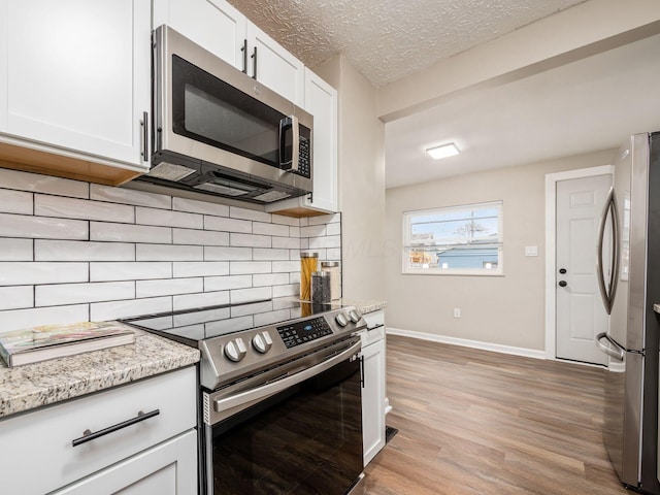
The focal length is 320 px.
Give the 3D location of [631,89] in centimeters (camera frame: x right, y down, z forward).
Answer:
(205, -108, 215)

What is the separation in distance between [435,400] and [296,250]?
167 centimetres

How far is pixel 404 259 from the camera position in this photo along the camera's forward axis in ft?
15.5

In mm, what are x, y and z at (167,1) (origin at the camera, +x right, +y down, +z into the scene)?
(-568, -860, 1105)

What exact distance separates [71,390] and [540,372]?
3785mm

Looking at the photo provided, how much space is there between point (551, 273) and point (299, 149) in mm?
3406

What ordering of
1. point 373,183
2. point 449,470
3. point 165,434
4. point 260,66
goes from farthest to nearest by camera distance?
point 373,183 > point 449,470 > point 260,66 > point 165,434

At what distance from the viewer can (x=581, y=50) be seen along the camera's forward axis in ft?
5.22

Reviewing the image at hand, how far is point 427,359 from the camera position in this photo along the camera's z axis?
357 centimetres

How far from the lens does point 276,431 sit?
1.03 metres

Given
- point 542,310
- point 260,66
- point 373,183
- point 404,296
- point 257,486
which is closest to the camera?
point 257,486

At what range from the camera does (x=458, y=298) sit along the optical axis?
420 cm

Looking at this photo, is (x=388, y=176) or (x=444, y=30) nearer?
(x=444, y=30)

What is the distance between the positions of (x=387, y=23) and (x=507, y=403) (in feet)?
9.14

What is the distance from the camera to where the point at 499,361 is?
3.52 meters

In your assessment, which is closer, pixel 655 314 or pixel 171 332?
pixel 171 332

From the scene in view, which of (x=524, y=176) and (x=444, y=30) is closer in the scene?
(x=444, y=30)

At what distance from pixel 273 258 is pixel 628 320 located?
1.89 metres

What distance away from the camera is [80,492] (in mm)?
658

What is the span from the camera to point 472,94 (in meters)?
2.17

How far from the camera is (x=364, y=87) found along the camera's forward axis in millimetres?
2201

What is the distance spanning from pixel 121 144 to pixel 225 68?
505 mm

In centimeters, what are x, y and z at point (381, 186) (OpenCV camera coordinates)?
(38, -46, 237)
